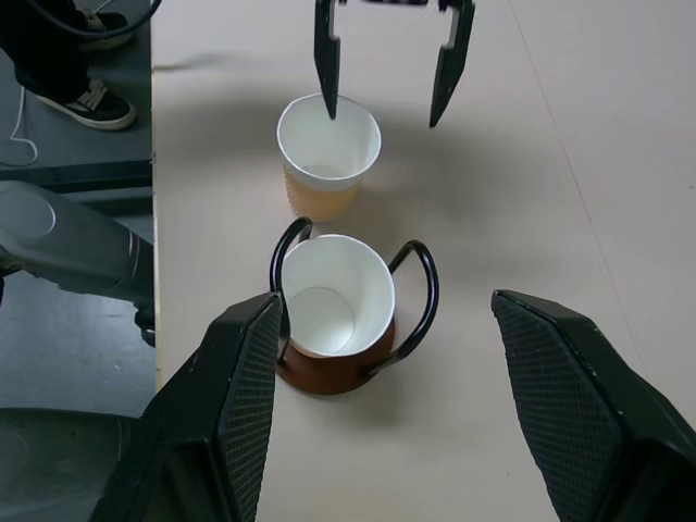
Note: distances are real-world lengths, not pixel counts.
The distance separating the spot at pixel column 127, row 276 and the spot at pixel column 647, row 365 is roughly 558mm.
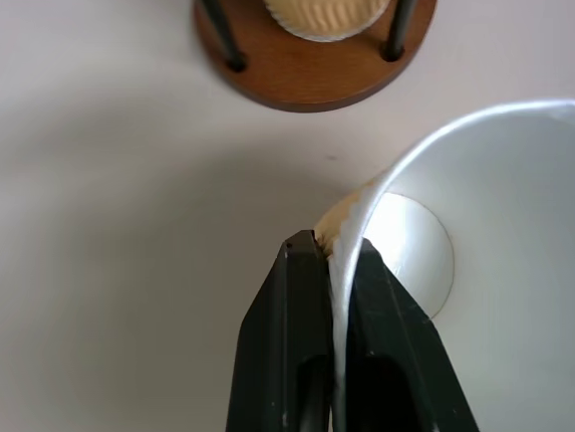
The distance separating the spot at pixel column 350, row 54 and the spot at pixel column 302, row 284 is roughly 146mm.
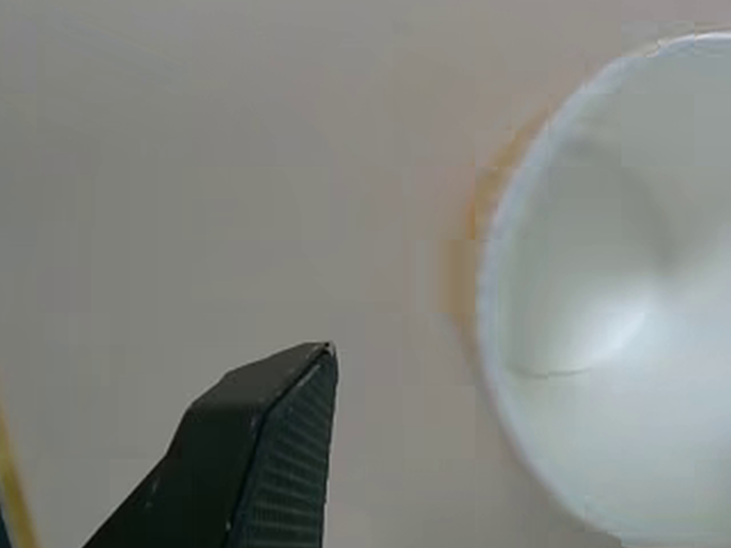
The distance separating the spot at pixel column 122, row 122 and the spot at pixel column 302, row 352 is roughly 130mm.
